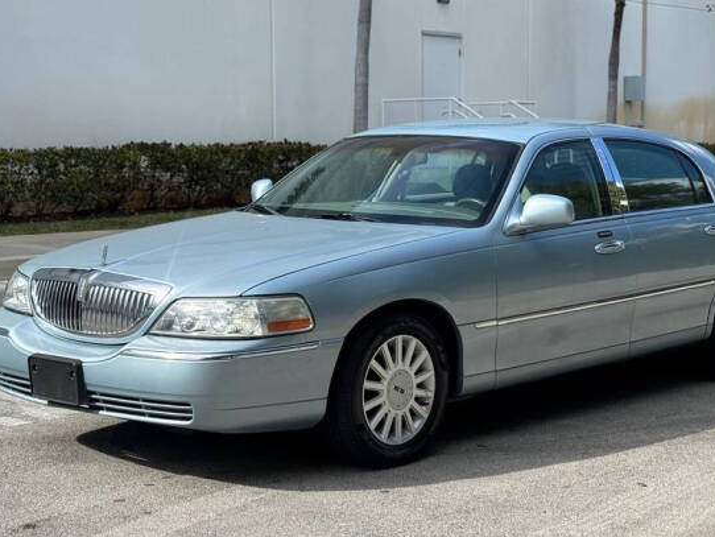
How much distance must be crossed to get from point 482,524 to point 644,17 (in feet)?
88.7

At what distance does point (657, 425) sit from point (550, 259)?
1.10 meters

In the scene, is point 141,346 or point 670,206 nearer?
point 141,346

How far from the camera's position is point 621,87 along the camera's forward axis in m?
30.3

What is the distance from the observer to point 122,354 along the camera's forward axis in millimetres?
5678

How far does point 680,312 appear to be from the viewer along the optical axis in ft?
24.4

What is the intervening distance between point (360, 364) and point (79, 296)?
50.1 inches

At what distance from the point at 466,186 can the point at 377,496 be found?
183 cm

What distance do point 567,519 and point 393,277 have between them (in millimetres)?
1305

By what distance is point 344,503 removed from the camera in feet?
18.2

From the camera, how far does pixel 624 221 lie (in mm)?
7154

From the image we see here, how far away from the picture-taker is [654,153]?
7683 mm

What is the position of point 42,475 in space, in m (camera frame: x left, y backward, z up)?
(1.39, -6.02, -0.91)

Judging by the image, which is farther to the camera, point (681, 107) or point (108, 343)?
point (681, 107)

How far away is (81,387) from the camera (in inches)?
228

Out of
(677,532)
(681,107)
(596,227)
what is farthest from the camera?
(681,107)

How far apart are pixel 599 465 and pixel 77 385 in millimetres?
2372

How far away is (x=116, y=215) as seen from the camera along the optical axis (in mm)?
20080

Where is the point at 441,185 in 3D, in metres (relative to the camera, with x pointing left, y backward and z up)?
(-0.43, -6.83, 0.42)

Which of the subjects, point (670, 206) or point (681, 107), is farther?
point (681, 107)

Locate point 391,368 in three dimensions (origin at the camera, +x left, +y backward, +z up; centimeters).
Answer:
(-15, -598, -44)

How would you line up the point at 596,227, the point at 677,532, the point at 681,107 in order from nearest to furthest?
the point at 677,532 → the point at 596,227 → the point at 681,107

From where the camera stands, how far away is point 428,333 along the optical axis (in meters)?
6.11
